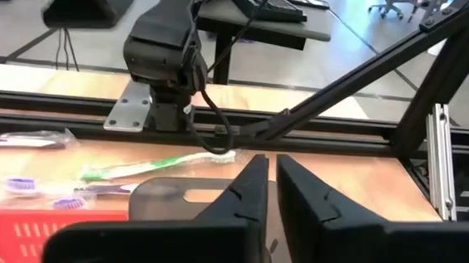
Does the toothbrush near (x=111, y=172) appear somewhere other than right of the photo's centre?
yes

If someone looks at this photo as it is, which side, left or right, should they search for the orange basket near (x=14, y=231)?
left

